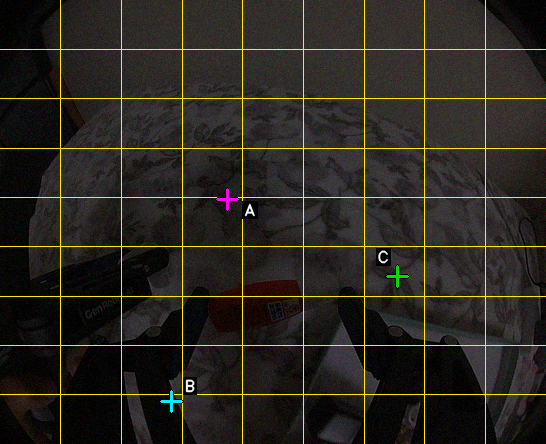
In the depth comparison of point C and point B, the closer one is point B.
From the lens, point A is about 0.22 meters away.
